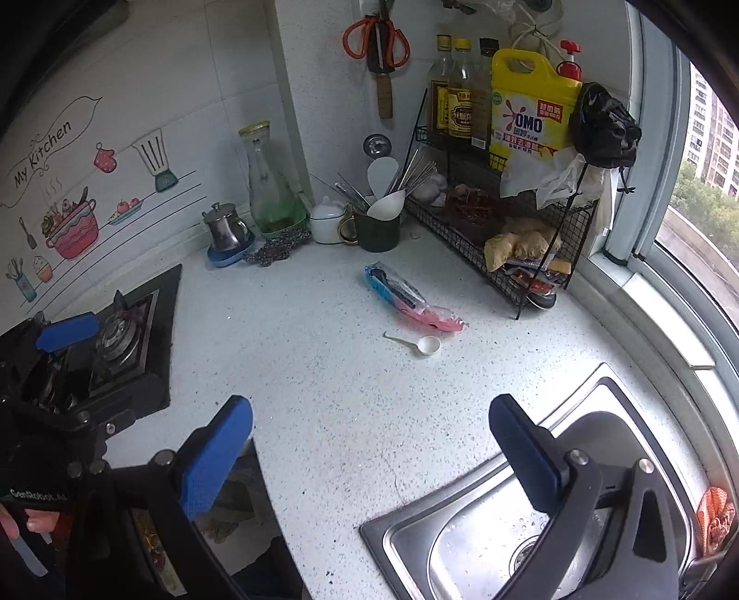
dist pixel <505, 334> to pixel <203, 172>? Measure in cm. 73.6 centimeters
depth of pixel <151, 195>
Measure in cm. 50.1 centimeters
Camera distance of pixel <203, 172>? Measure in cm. 54.0 centimeters
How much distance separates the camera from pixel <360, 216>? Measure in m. 0.497 meters
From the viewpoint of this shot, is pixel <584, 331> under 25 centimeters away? no
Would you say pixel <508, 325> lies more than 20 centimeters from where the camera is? yes
